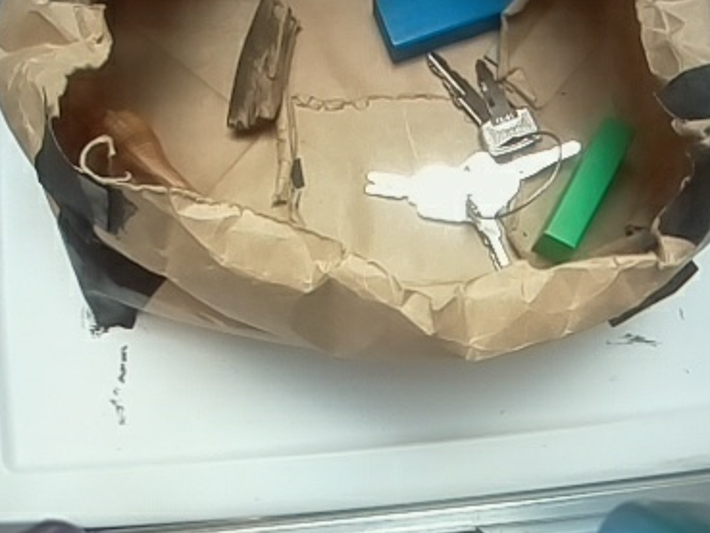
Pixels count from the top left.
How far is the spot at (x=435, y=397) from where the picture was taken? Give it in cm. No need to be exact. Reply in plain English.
The spot at (x=435, y=397) sits 29cm from the camera.

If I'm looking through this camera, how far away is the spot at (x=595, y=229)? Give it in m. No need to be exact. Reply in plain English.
In camera coordinates, the spot at (x=595, y=229) has a depth of 0.28m.

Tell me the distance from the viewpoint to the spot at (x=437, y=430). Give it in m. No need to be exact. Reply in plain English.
The depth of the spot at (x=437, y=430) is 0.29m.

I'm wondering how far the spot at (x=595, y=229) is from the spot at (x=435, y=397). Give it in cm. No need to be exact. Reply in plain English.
A straight line from the spot at (x=435, y=397) to the spot at (x=595, y=229) would be 10cm long.

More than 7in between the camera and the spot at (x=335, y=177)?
Yes.

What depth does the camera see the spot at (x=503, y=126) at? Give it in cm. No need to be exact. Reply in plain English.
The spot at (x=503, y=126) sits 30cm from the camera.

